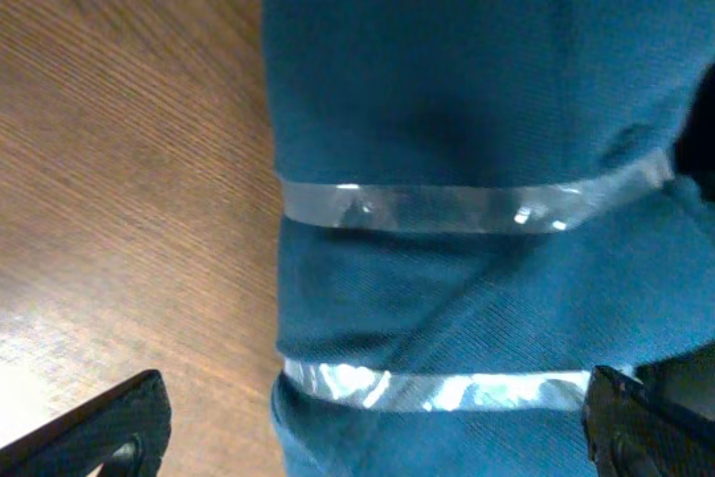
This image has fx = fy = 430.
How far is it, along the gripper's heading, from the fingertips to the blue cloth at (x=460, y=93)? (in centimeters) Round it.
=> 4 cm
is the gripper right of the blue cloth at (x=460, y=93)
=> no
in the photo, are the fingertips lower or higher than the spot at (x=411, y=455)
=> higher
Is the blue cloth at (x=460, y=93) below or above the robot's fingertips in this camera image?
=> above
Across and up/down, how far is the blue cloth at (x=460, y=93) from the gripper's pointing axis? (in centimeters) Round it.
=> right: 2 cm, then up: 6 cm
